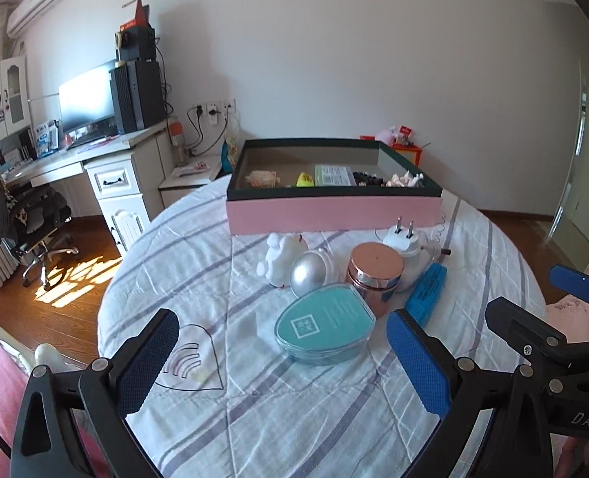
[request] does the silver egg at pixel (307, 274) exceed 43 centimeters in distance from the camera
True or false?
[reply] False.
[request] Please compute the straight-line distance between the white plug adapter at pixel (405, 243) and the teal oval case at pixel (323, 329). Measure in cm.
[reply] That's roughly 10.9 centimeters.
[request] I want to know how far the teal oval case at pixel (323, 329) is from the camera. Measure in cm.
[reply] That's 16.4 centimeters.
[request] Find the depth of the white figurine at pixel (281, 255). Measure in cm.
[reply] Around 21.0 centimeters.
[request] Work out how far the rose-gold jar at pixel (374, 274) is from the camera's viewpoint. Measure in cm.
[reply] Close to 18.0 centimeters.
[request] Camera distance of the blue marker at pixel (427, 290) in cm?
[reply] That's 21.1 centimeters.
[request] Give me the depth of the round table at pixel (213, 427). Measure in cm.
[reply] It's roughly 12.4 centimeters from the lens.
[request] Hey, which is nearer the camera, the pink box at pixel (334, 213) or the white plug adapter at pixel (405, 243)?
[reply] The white plug adapter is closer to the camera.
